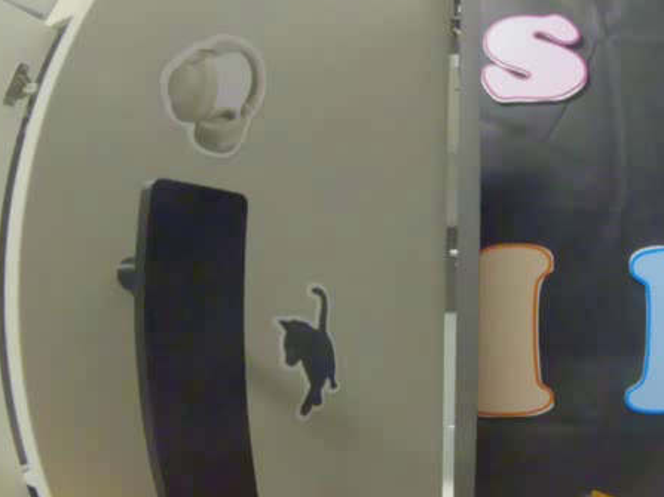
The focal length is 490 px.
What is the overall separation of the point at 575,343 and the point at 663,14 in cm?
76.7

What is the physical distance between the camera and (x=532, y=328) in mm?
688

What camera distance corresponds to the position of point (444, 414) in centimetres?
29.5

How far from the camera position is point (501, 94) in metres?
0.753

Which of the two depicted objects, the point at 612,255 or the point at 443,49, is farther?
the point at 612,255

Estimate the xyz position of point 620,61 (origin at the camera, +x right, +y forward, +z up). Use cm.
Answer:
(48.5, 68.6, 41.1)

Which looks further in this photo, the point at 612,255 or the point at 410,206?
the point at 612,255

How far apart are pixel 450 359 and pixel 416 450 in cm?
7.2

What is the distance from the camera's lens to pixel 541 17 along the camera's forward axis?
0.748m

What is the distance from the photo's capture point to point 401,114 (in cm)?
27.4

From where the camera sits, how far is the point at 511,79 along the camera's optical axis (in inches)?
29.55

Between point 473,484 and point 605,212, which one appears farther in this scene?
point 605,212

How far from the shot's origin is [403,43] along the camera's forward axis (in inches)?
10.95

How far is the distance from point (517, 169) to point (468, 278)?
50.3 centimetres

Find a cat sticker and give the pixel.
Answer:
(312, 346)

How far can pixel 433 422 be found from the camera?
28.5cm

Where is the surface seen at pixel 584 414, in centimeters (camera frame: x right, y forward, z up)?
(39.7, 63.7, -30.2)

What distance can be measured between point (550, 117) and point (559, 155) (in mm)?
80
